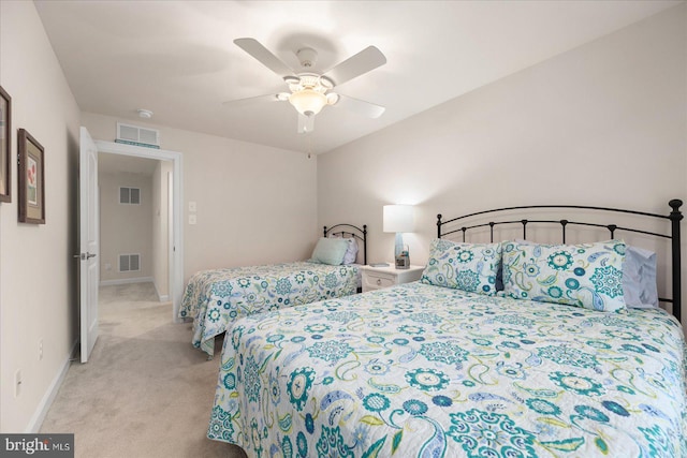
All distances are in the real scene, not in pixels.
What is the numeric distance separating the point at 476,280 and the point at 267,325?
4.87 feet

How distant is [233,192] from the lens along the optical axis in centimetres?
429

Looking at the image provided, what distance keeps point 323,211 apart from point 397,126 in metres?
1.90

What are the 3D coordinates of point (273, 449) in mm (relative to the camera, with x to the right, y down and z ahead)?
(-266, 837, 1156)

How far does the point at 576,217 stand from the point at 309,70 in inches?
86.7

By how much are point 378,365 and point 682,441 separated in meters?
0.94

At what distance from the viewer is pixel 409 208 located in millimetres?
3295

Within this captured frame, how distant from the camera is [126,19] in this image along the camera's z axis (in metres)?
1.89

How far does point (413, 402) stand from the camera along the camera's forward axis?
2.86ft

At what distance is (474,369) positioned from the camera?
1058 millimetres

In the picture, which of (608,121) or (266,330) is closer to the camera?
(266,330)

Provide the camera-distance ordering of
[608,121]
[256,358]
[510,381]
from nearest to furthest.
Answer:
[510,381]
[256,358]
[608,121]

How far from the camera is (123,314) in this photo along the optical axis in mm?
4219

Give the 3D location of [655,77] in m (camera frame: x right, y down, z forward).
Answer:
(1.93, -0.94, 1.89)

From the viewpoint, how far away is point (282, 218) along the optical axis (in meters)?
4.77

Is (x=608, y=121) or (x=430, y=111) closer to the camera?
(x=608, y=121)

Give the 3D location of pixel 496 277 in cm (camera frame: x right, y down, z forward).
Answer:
(110, 35, 220)

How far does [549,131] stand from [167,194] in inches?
199

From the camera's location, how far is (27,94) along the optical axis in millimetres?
1717

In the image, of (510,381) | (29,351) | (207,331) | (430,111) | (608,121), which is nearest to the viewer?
(510,381)

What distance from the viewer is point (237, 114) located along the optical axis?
336 centimetres

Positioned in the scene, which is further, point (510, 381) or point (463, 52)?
point (463, 52)

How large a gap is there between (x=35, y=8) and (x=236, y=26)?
1.12 m
